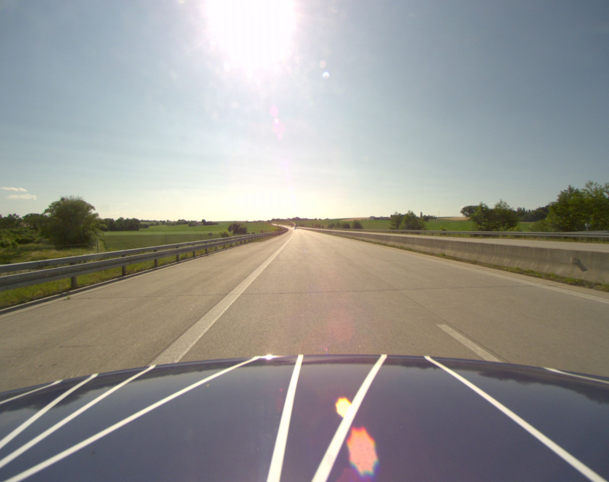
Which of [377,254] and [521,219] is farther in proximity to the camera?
[521,219]

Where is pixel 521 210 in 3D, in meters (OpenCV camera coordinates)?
(28.42, -3.96, 32.68)

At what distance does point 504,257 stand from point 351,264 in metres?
5.31

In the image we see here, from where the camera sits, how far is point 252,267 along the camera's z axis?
10.9 m

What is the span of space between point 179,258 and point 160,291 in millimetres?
7687

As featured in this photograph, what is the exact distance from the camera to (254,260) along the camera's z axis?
13363 mm

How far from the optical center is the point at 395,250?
16.2 metres

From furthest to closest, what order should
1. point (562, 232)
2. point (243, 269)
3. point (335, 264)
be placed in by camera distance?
point (562, 232) → point (335, 264) → point (243, 269)

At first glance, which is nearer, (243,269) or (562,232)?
(243,269)

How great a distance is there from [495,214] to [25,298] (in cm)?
4179

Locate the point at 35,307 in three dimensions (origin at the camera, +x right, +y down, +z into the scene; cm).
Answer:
(-636, 156, 579)

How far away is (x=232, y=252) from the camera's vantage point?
17931 mm

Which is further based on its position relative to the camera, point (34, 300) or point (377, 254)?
point (377, 254)

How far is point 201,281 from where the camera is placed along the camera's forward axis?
833 centimetres

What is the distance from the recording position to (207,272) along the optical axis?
1005 cm

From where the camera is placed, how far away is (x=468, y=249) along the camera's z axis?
1020 cm

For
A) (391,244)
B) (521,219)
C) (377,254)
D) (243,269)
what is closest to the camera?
(243,269)

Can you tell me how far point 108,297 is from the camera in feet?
21.7

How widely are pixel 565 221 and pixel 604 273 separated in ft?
80.1

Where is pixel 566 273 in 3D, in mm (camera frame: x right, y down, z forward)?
(6668, 825, 6422)

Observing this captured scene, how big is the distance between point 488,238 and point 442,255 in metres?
19.7

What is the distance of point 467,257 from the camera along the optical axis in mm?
10183

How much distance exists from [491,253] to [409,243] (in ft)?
22.4
